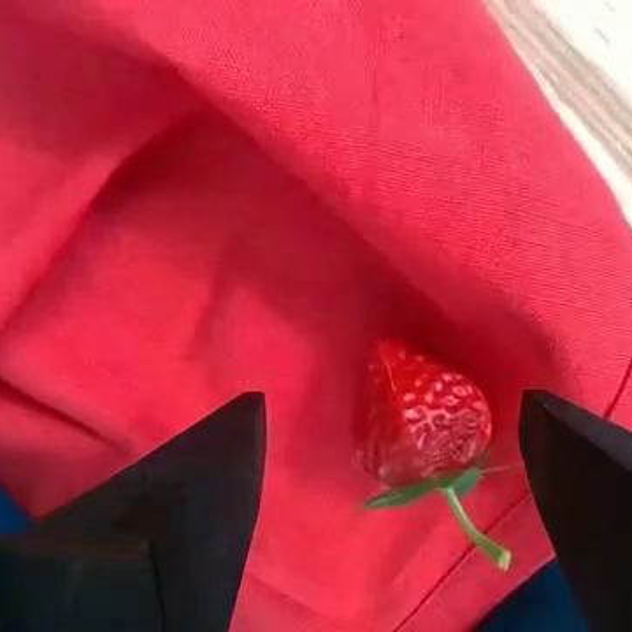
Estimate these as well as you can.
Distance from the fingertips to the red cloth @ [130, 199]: three inches.
